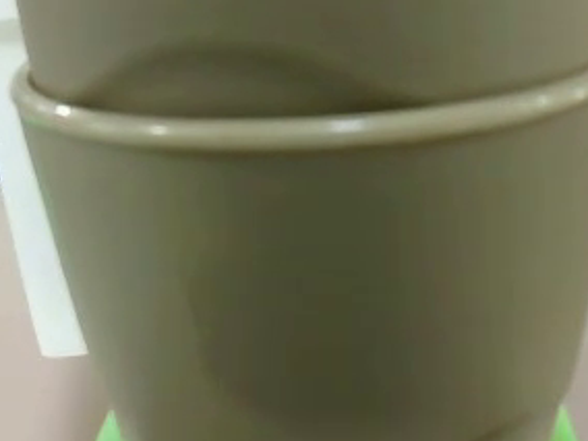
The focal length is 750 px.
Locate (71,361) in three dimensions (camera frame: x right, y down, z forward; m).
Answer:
(-0.155, 0.100, 0.501)

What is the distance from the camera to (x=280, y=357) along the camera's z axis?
0.070 m

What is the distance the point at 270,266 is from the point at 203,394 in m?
0.019

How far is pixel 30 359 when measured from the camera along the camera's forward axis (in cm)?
50.2

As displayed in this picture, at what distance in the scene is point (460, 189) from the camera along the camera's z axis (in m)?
0.062

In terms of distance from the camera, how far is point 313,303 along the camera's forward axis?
67mm

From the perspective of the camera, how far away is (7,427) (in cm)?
43.4

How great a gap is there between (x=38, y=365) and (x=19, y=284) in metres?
0.119

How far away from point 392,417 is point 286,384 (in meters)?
0.012

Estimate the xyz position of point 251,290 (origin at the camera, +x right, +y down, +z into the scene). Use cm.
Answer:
(-0.4, 0.6, 6.7)

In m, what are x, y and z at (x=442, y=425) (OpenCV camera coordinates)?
(0.016, 0.022, 0.077)

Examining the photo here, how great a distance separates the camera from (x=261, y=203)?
6.2 cm

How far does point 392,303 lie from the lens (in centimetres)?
6.7

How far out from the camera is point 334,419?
7.4 centimetres

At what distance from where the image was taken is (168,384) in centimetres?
7.7

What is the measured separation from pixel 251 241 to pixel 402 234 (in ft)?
0.042

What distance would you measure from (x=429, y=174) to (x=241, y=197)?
16mm
